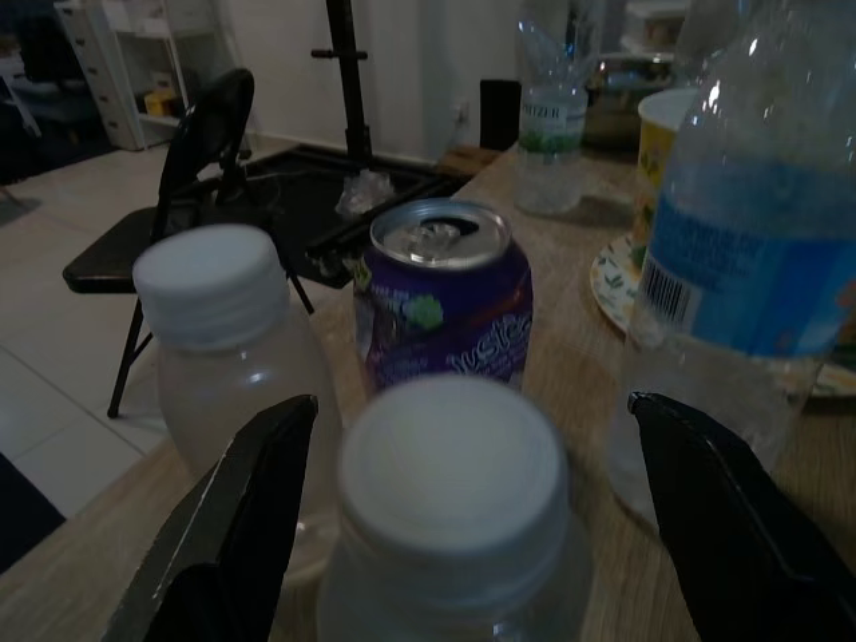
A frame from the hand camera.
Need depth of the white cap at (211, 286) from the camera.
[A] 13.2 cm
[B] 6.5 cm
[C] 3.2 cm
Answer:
[A] 13.2 cm
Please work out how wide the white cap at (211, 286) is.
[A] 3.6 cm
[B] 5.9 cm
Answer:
[A] 3.6 cm
